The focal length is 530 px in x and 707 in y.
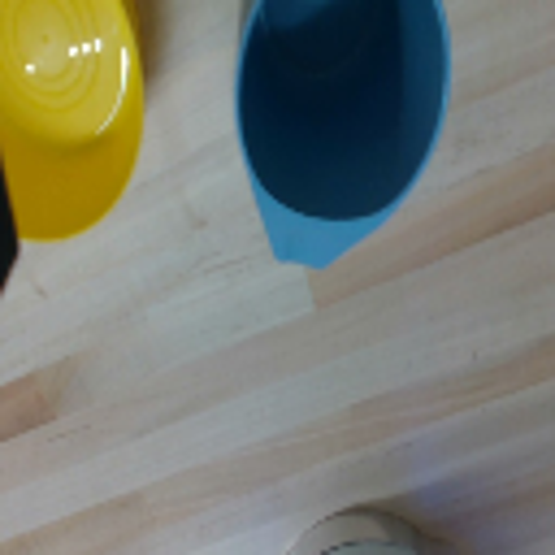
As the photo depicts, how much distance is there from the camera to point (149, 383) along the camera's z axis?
0.381m

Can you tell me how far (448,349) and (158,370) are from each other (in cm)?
20.2

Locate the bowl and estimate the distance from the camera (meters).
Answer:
[67, 119], 0.302 meters

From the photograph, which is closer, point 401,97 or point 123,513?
point 401,97

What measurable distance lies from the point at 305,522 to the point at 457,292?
0.639 feet

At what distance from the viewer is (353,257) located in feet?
1.112

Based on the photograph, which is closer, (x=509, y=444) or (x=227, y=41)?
(x=227, y=41)

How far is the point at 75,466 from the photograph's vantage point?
0.413 metres

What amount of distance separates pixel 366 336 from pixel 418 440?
0.087 m

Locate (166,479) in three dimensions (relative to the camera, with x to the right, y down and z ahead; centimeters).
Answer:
(-8.7, 11.9, 42.0)

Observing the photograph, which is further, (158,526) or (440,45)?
(158,526)

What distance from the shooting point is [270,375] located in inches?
14.90

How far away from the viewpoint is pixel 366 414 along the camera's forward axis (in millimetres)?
394

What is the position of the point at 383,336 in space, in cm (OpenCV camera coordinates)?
(7.2, 3.1, 36.5)

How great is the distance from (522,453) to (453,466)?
0.171ft

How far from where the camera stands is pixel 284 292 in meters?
0.350

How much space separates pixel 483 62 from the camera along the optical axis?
11.41 inches

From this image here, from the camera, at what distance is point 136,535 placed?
44.7cm

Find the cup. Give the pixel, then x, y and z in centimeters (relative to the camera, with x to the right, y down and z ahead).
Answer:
[344, 110], at (3.4, -6.3, 27.1)
